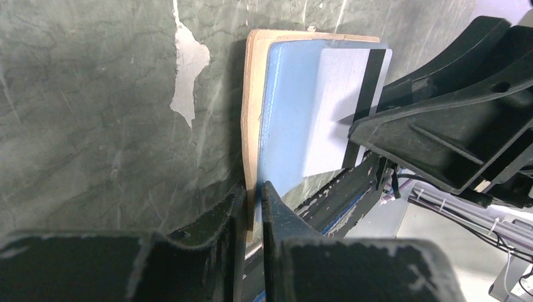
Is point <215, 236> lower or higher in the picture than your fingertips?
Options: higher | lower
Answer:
lower
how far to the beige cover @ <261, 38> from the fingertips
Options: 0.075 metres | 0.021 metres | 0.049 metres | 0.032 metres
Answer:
0.075 metres
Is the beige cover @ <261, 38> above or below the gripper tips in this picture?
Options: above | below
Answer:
above
